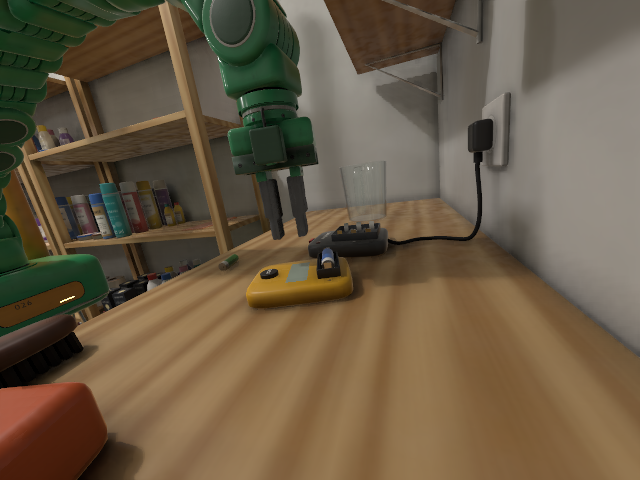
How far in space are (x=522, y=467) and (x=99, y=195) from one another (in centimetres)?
131.1

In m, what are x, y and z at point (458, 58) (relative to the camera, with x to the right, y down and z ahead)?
(0.287, -0.376, 0.519)

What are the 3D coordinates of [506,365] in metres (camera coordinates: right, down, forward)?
(0.114, 0.077, 0.154)

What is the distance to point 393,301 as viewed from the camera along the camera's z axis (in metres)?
0.246

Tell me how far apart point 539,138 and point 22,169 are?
1.605 metres

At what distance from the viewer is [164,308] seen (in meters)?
0.306

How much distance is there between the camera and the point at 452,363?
161 mm

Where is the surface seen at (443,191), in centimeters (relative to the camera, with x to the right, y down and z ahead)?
(39.7, -15.6, 80.7)

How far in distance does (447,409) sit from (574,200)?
0.191 metres

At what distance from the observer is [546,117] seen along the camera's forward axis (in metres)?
0.228

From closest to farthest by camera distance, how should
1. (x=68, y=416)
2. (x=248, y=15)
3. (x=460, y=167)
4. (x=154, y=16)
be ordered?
1. (x=68, y=416)
2. (x=248, y=15)
3. (x=460, y=167)
4. (x=154, y=16)

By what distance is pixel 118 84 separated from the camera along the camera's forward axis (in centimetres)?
114.0

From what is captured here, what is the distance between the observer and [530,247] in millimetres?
272

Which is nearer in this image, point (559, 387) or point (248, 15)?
point (559, 387)

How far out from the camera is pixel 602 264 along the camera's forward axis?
174mm

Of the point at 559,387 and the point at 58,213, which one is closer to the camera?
the point at 559,387

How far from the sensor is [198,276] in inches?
16.07

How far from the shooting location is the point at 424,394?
142 millimetres

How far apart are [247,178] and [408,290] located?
96.5 centimetres

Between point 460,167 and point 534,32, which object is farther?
point 460,167

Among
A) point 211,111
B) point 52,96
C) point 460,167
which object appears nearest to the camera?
point 460,167

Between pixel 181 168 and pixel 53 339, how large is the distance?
111.3cm

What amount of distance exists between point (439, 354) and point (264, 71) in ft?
0.952
